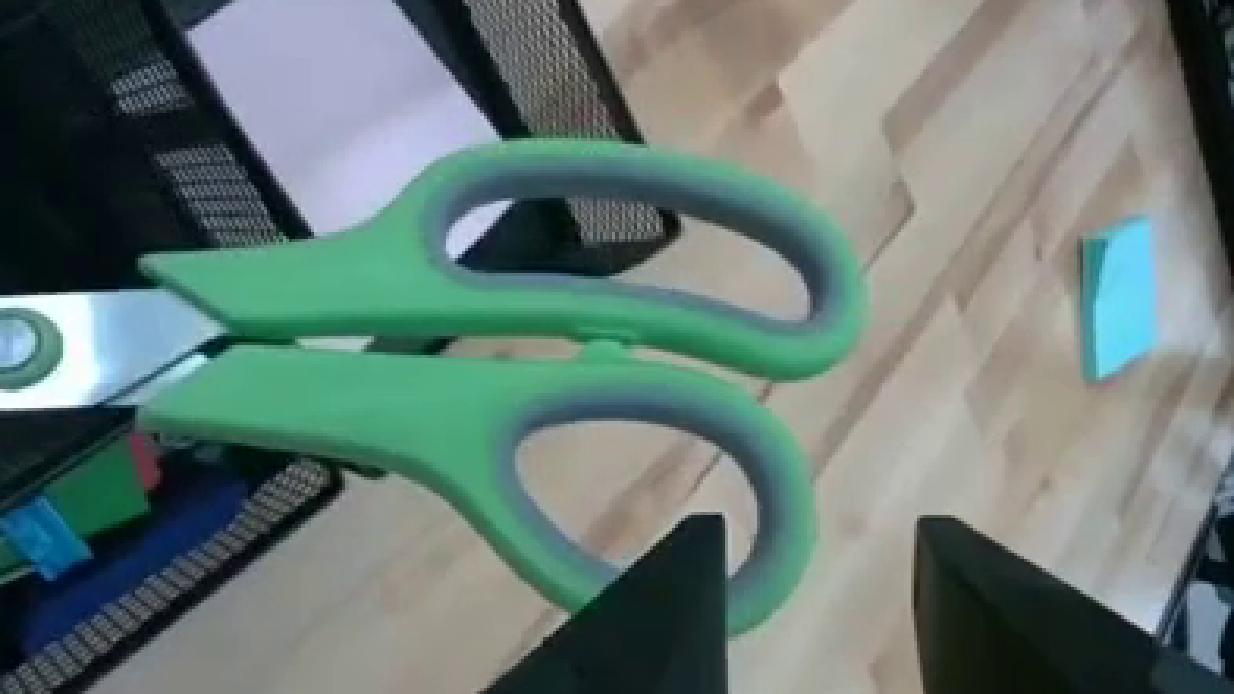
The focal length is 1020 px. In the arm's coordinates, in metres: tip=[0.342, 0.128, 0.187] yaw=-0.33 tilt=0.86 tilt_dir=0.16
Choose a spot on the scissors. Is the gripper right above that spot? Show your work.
Scissors: pixel (180, 353)
Going straight down, the gripper lands at: (267, 479)
Gap right in the picture ~ -0.045 m
Gap up in the picture ~ 0.023 m
Picture right, in the arm's axes = (cos(yaw), sin(yaw)) = (cos(-0.33), sin(-0.33)) = (0.946, -0.324)
Picture up, in the arm's axes = (-sin(yaw), cos(yaw)) = (0.324, 0.946)
Move = gap right * picture right + gap up * picture up = -0.045 * (0.946, -0.324) + 0.023 * (0.324, 0.946) = (-0.035, 0.036) m
Target = tip + move = (0.342, 0.128) + (-0.035, 0.036) = (0.307, 0.164) m
Distance to move = sqrt((-0.035)**2 + 0.036**2) = 0.050 m
Lined up (within 0.02 m)? 0.050 >= 0.02, so no
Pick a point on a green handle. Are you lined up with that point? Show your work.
Green handle: pixel (362, 281)
Going straight down, the gripper lands at: (267, 479)
Gap right in the picture ~ -0.030 m, ignoring height (the point only appears right of the landing spot because of the viewpoint)
Gap up in the picture ~ 0.032 m
Picture right, in the arm's axes = (cos(yaw), sin(yaw)) = (cos(-0.33), sin(-0.33)) = (0.946, -0.324)
Picture up, in the arm's axes = (-sin(yaw), cos(yaw)) = (0.324, 0.946)
Move = gap right * picture right + gap up * picture up = -0.030 * (0.946, -0.324) + 0.032 * (0.324, 0.946) = (-0.018, 0.040) m
Target = tip + move = (0.342, 0.128) + (-0.018, 0.040) = (0.324, 0.168) m
Distance to move = sqrt((-0.018)**2 + 0.040**2) = 0.044 m
Lined up (within 0.02 m)? 0.044 >= 0.02, so no
